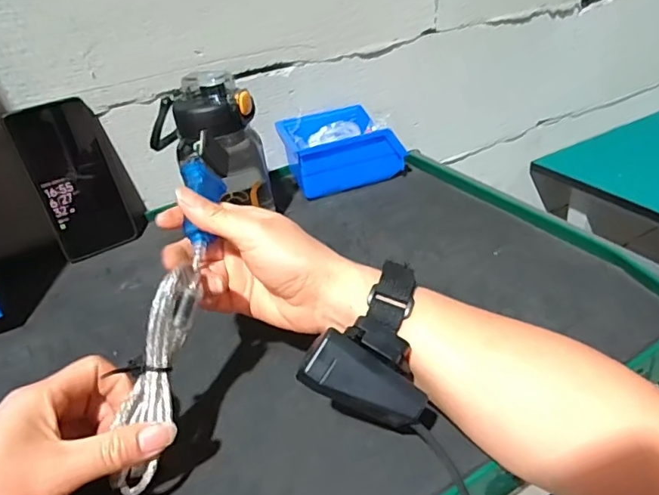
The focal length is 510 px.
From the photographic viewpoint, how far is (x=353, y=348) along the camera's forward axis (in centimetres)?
28.7

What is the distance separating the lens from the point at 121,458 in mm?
274

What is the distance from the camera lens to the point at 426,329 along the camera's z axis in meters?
0.303

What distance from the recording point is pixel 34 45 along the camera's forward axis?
50.1 centimetres

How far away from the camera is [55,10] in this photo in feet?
1.635

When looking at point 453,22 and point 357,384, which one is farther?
point 453,22

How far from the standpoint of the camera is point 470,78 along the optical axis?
77.4 centimetres

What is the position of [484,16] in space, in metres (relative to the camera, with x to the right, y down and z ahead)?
(0.230, -0.343, 0.738)

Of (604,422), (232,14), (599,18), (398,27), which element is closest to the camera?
(604,422)

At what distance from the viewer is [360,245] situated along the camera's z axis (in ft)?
1.748

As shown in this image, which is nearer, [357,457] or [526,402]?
[526,402]

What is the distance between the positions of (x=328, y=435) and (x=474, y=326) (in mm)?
120

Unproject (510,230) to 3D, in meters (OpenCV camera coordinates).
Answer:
(0.181, -0.017, 0.501)

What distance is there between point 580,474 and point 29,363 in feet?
1.381

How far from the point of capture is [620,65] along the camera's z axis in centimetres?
94.9

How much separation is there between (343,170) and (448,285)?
0.215 m

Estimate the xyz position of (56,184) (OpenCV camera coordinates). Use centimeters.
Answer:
(-28.2, -6.6, 53.6)

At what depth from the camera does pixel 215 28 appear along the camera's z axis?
22.49 inches

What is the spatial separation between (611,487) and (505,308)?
172 millimetres

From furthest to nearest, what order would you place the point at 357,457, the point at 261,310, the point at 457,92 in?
the point at 457,92
the point at 261,310
the point at 357,457

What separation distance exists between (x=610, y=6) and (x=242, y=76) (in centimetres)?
68.2

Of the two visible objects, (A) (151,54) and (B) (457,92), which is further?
(B) (457,92)

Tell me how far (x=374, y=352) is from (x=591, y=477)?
13.4 centimetres
